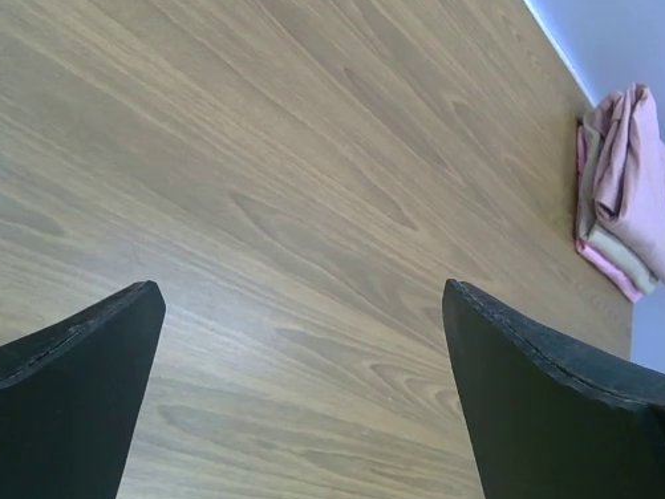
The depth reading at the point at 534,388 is 91 millimetres.
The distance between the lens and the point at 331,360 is 381 millimetres.
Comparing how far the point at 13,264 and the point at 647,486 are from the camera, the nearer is the point at 647,486.
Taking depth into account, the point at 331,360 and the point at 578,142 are 554 millimetres apart.
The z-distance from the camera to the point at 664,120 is 822 millimetres.
